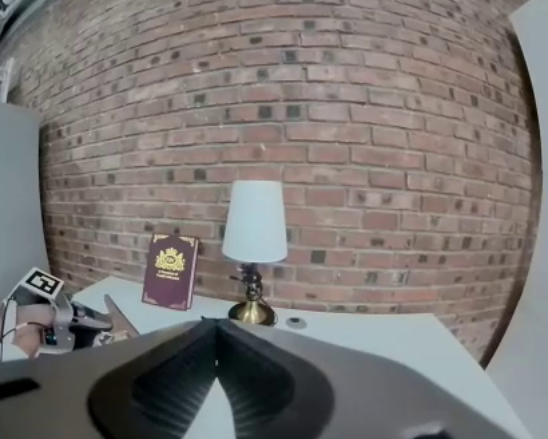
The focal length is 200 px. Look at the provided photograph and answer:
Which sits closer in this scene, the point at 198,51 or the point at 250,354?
the point at 250,354

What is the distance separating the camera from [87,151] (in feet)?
1.810

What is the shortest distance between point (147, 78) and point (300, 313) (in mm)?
925

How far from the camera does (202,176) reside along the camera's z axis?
0.571m

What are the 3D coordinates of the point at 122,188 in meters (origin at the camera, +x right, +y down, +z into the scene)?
(-0.529, -0.117, 0.577)

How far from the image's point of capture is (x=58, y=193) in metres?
0.577

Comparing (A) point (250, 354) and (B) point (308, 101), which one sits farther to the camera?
(B) point (308, 101)

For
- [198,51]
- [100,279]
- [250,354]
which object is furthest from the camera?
[100,279]

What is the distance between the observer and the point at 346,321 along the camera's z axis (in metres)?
0.583

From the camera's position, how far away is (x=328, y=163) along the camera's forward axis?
56.6 cm

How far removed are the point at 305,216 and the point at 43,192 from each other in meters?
1.205

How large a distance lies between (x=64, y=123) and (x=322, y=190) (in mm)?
1079

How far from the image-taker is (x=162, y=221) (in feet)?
1.951

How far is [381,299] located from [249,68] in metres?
0.805

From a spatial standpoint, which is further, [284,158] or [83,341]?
[284,158]

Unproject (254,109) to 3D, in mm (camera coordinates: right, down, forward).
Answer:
(-43, -315, 541)

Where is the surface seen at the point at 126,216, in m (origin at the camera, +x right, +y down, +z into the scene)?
(-0.521, -0.013, 0.593)

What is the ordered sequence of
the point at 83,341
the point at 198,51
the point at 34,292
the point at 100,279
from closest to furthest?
the point at 34,292 → the point at 83,341 → the point at 198,51 → the point at 100,279

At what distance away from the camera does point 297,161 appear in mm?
565

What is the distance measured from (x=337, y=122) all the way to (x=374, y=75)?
0.196 meters

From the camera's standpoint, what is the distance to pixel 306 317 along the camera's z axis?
0.587 meters

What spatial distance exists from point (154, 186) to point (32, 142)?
67.5cm

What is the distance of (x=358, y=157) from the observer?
0.562 m
